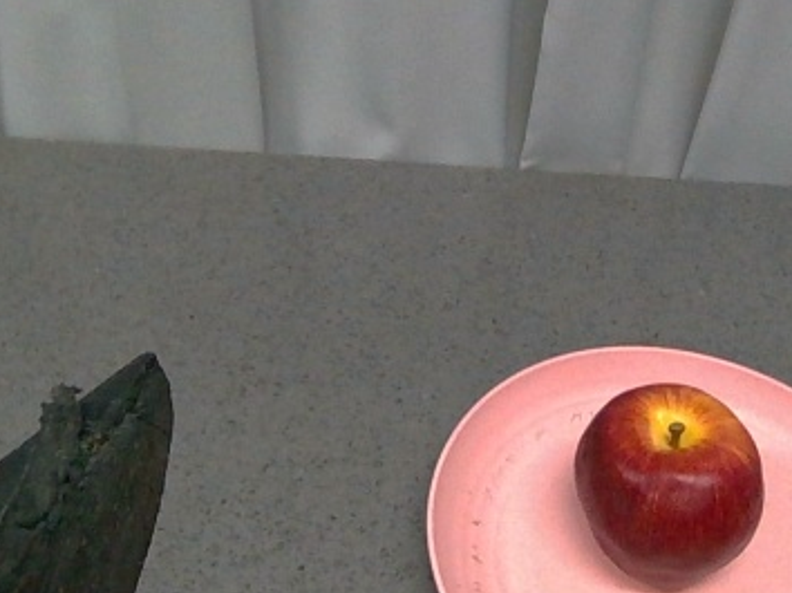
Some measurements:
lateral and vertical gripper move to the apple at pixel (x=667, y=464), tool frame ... right 77 mm / down 197 mm
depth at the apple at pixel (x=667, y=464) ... 358 mm
